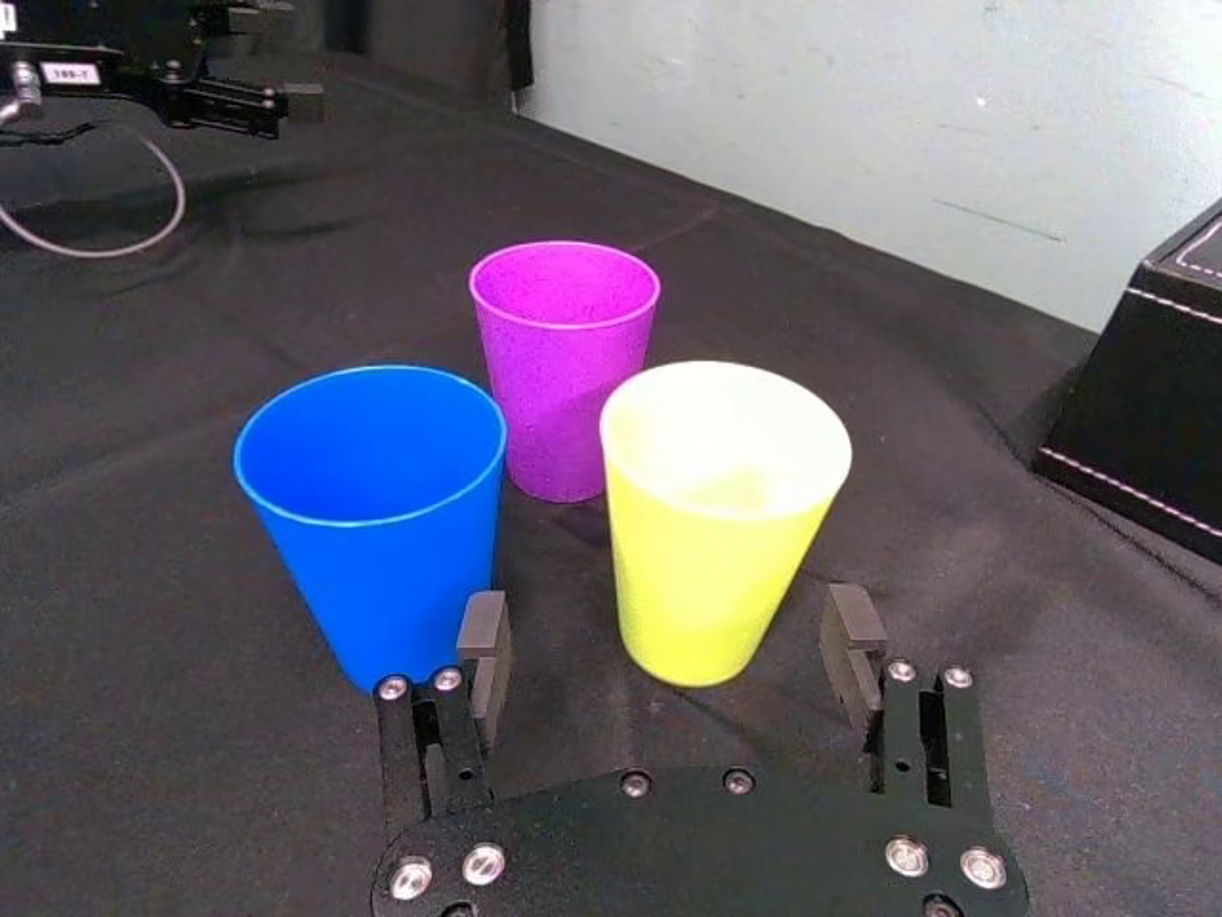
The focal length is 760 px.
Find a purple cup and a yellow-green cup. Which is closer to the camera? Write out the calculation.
Purple cup: pixel (562, 306), depth ≈ 28.8 cm
Yellow-green cup: pixel (728, 457), depth ≈ 22.7 cm
Comparison: 22.7 < 28.8
Closer to the camera: yellow-green cup
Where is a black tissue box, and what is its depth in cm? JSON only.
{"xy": [1135, 440], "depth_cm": 28.5}
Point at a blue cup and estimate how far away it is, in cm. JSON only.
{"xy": [367, 469], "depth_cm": 22.0}
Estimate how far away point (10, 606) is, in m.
0.24
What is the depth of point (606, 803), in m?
0.12
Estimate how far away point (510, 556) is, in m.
0.27
